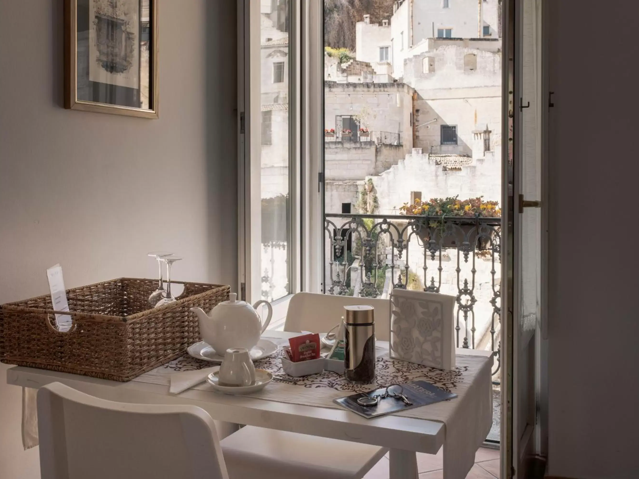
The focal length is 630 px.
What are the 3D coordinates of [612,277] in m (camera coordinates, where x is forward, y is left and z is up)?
(2.45, -1.13, -0.15)

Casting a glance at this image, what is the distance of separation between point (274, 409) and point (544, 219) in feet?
4.82

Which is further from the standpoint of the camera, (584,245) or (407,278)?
(407,278)

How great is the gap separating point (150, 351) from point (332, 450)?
591 millimetres

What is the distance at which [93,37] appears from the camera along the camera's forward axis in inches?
76.8

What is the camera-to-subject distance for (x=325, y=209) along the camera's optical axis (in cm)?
372

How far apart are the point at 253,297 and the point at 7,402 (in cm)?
118

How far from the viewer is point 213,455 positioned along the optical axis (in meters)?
0.98

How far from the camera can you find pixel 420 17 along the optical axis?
3.60 meters

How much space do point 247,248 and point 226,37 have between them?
92 centimetres

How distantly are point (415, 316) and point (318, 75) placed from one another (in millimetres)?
2104

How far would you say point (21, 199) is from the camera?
1.75m

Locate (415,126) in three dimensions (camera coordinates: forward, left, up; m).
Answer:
(3.65, -0.56, 0.65)

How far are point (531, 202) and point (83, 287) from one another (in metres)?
1.42

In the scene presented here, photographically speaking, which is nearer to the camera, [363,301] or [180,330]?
[180,330]

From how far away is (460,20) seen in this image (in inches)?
137

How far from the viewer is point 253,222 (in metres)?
2.73

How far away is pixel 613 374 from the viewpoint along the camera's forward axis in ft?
8.09

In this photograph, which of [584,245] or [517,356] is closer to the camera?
[517,356]

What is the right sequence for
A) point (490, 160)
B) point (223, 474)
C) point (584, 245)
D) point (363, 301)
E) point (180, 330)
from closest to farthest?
point (223, 474) < point (180, 330) < point (363, 301) < point (584, 245) < point (490, 160)

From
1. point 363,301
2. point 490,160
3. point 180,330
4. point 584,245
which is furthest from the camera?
point 490,160

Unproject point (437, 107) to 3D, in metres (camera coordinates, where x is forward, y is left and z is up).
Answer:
(3.57, -0.67, 0.75)

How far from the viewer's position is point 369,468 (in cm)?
171
